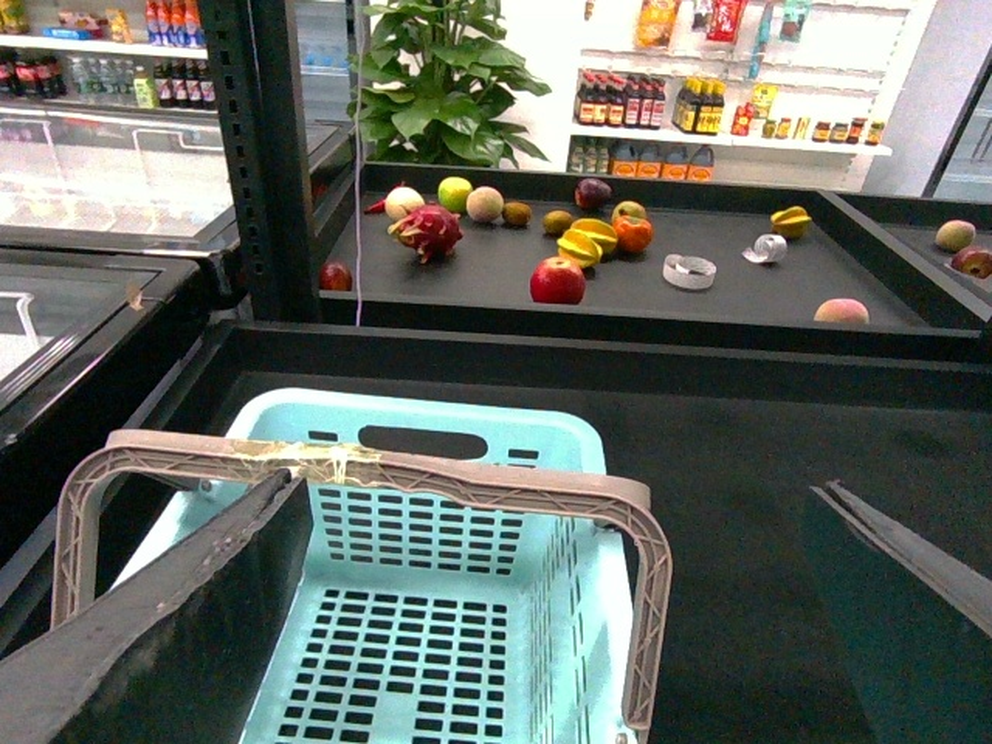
Measured against the claw, the handle located at 374,465 lies left.
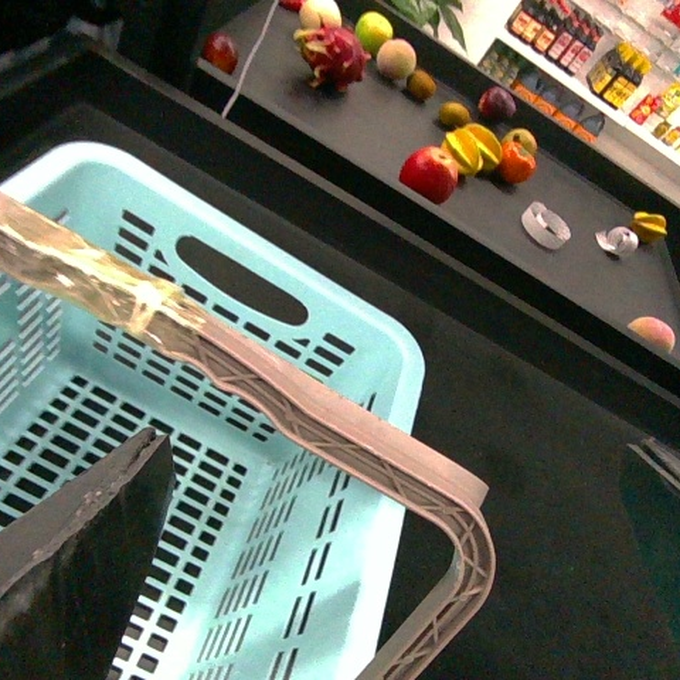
Measured against the claw, the basket located at 315,276 lies left.
